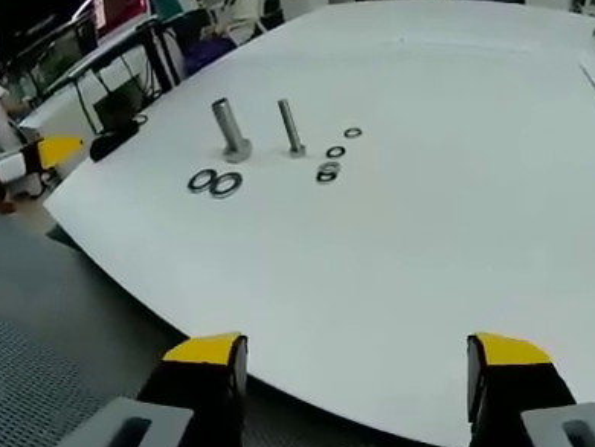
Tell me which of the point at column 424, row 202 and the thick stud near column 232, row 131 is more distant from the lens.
thick stud near column 232, row 131

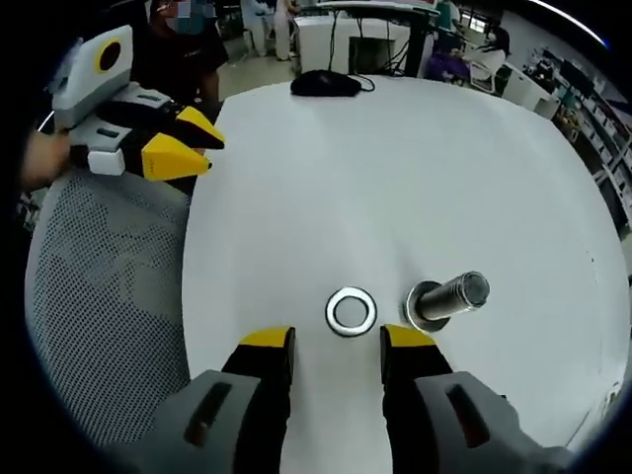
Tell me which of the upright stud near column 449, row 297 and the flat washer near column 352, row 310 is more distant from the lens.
flat washer

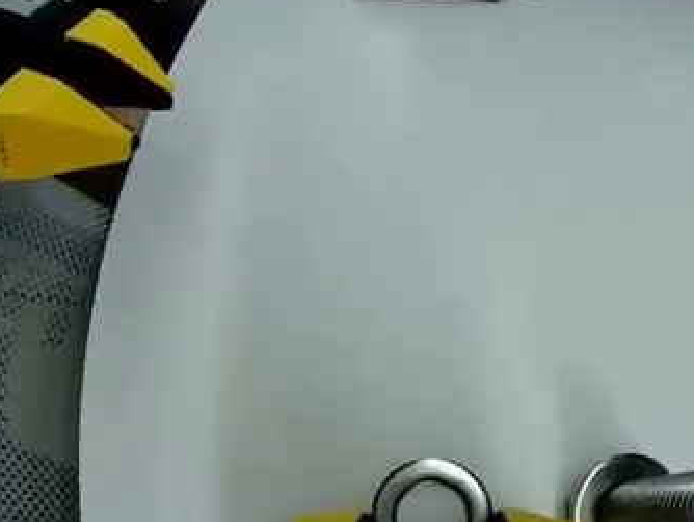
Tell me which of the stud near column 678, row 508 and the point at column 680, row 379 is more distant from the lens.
point at column 680, row 379

